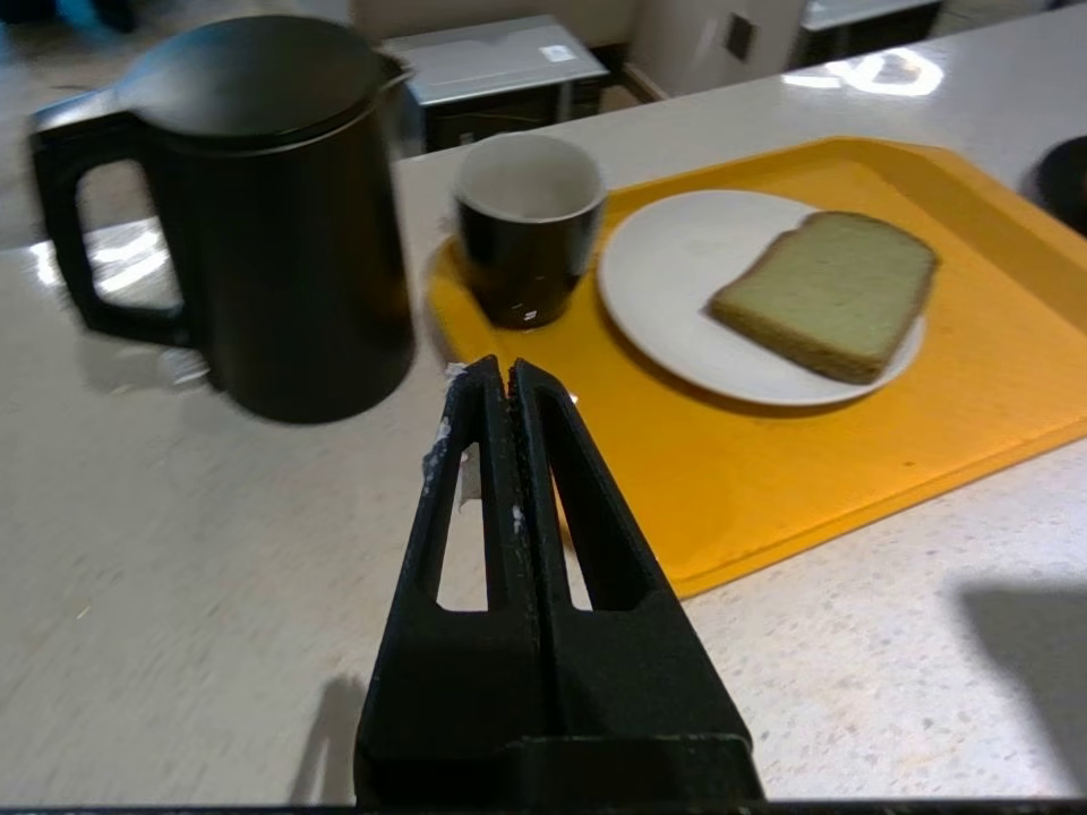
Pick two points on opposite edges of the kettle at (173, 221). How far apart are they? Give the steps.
True span ≈ 17.0 cm
Endpoints: (43, 225), (398, 216)
Span in pixels = √((398 − 43)² + (225 − 216)²) = 355 px
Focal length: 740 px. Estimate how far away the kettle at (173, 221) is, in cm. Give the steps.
Depth = focal length × true span ÷ span in pixels = 740 × 17.0 ÷ 355 = 35.4 cm
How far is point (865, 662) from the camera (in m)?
0.35
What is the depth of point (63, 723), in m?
0.33
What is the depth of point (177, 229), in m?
0.35
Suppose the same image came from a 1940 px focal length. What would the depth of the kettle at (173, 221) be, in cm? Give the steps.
Depth = focal length × true span ÷ span in pixels = 1940 × 17.0 ÷ 355 = 92.9 cm
